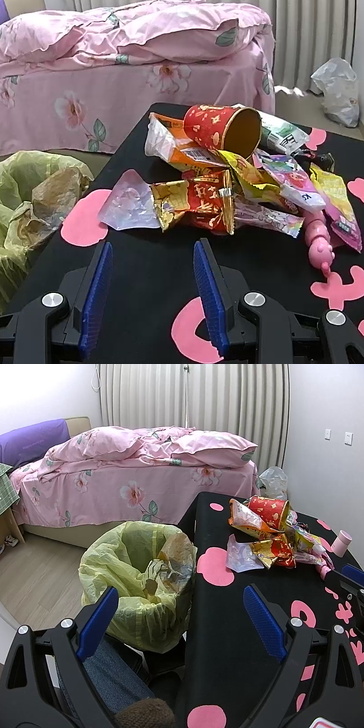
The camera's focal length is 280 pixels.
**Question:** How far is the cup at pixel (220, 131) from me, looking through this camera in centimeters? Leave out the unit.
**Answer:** 30.5

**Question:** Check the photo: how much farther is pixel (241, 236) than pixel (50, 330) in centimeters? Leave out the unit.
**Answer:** 22.1

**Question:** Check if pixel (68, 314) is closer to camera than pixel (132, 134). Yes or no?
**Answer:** yes

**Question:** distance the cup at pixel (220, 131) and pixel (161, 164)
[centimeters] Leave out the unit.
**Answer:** 10.8

